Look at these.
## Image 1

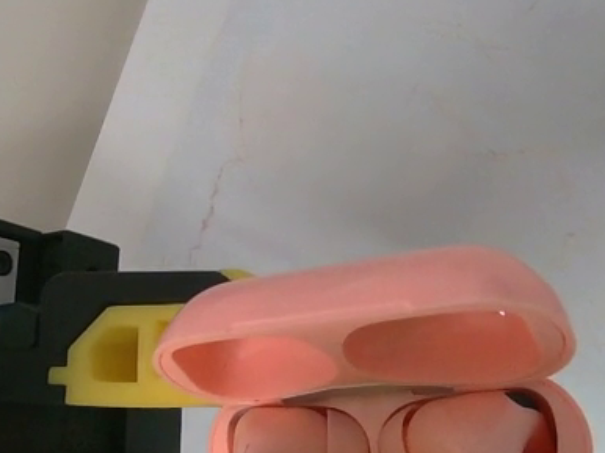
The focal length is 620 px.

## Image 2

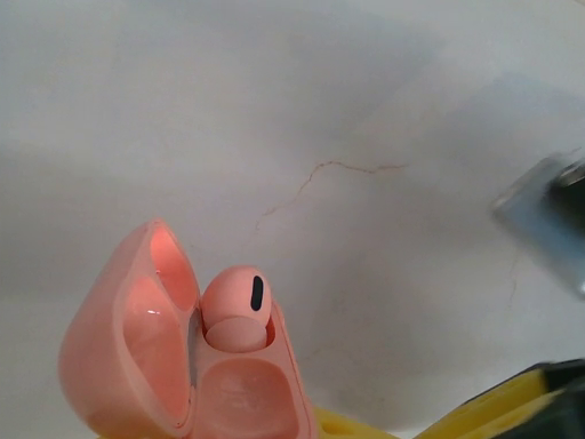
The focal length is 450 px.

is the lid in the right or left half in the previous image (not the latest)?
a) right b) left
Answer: a
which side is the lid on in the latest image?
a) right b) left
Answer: b
